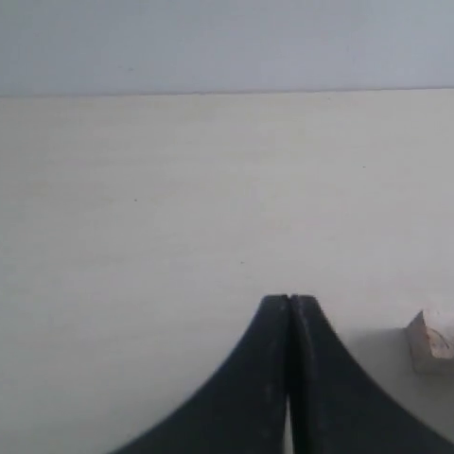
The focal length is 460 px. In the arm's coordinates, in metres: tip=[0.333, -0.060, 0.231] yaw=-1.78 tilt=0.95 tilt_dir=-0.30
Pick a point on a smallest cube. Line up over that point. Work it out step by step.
Smallest cube: at (443, 340)
Going straight down, the gripper lands at: (245, 451)
Gap right in the picture ≈ 0.146 m
Gap up in the picture ≈ 0.073 m
Picture right, in the arm's axes = (cos(yaw), sin(yaw)) = (cos(-1.78), sin(-1.78)) = (-0.208, -0.978)
Picture up, in the arm's axes = (-sin(yaw), cos(yaw)) = (0.978, -0.208)
Move = gap right * picture right + gap up * picture up = 0.146 * (-0.208, -0.978) + 0.073 * (0.978, -0.208) = (0.041, -0.158) m
Goal = tip + move = (0.333, -0.060) + (0.041, -0.158) = (0.374, -0.218) m
Distance to move = sqrt(0.041^2 + (-0.158)^2) = 0.163 m
Lined up already (within 0.02 m)? 0.163 >= 0.02, so no
